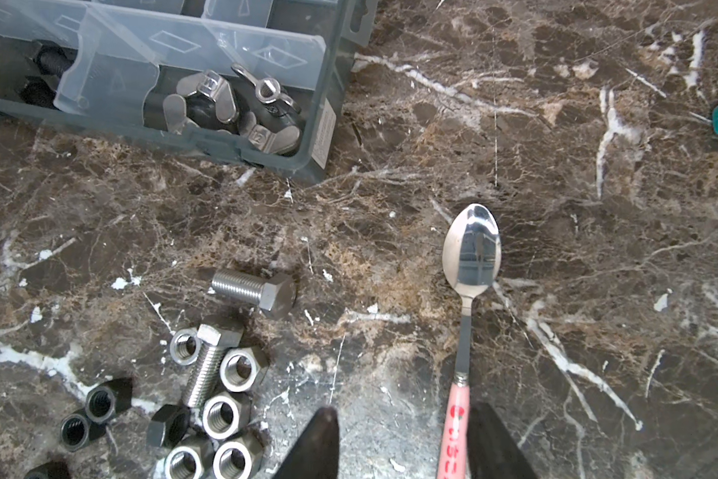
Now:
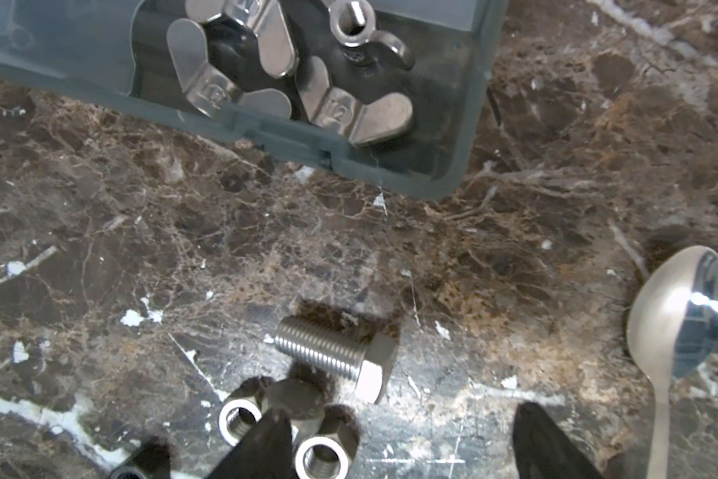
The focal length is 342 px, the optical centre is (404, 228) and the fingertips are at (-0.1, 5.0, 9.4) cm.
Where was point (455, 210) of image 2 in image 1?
[335, 196]
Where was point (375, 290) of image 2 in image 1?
[284, 252]
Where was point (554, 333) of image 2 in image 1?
[400, 272]
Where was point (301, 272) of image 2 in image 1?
[236, 243]
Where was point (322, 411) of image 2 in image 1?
[242, 333]
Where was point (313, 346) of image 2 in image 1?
[235, 284]
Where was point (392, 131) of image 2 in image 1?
[288, 146]
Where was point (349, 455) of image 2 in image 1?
[259, 365]
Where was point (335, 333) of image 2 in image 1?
[251, 275]
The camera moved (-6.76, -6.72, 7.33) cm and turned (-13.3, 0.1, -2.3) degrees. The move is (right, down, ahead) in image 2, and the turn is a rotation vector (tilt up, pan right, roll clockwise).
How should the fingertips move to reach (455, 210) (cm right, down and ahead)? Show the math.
Match in image 1: (335, 196)
Lens distortion: small
Without the rotation = (335, 196) rotated by (13.3, -0.1, 2.3) degrees = (334, 110)
Parallax in x = 334 - 455 = -121 px
Pixels from centre = 334 - 404 = -70 px
Depth = (focal length · move right - pixels from centre · move ahead) / parallax = (342 · (-6.76) - (-70) · 7.33) / (-121) = (-2311.92 - (-513.1)) / (-121) = -1798.82 / (-121) = 14.9 cm
Right of the camera = (x - centre x) · depth / focal length = (455 - 404) · 14.9 / 342 = 2.2 cm
Down from the camera = (y - centre y) · depth / focal length = (210 - 228) · 14.9 / 342 = -0.8 cm
Offset = (right, down, depth) - fingertips = (2.2, -0.8, 14.9) - (-0.1, 5.0, 9.4) = (2.3, -5.8, 5.5) cm
Is that point where the fingertips would close? no
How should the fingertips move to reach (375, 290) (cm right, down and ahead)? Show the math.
Match in image 1: (284, 252)
Lens distortion: small
Without the rotation = (284, 252) rotated by (13.3, -0.1, 2.3) degrees = (283, 167)
Parallax in y = 167 - 290 = -123 px
Pixels from centre = 167 - 228 = -61 px
Depth = (focal length · move down - pixels from centre · move ahead) / parallax = (342 · (-6.72) - (-61) · 7.33) / (-123) = (-2298.24 - (-447.13)) / (-123) = -1851.11 / (-123) = 15.0 cm
Right of the camera ≈ -1.3 cm
Down from the camera ≈ 2.5 cm
Offset = (right, down, depth) - fingertips = (-1.3, 2.5, 15.0) - (-0.1, 5.0, 9.4) = (-1.2, -2.5, 5.6) cm
Is that point where the fingertips would close? no
